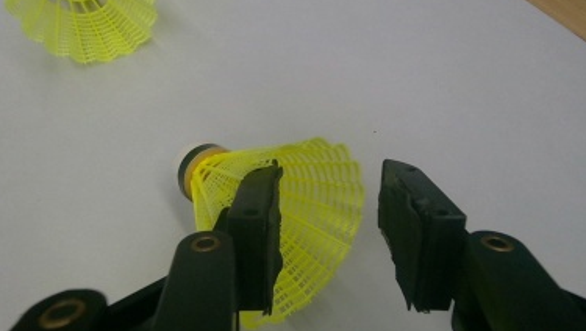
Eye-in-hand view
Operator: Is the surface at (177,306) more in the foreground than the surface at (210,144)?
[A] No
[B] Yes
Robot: B
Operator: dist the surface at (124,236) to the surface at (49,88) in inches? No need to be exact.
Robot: 4 in
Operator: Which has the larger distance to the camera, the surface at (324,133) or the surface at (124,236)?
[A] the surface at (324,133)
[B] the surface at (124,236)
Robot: A
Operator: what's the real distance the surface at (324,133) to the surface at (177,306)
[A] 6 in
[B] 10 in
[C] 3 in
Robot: A
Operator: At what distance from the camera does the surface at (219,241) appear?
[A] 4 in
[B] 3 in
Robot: B
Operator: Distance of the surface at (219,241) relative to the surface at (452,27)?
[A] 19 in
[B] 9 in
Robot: B
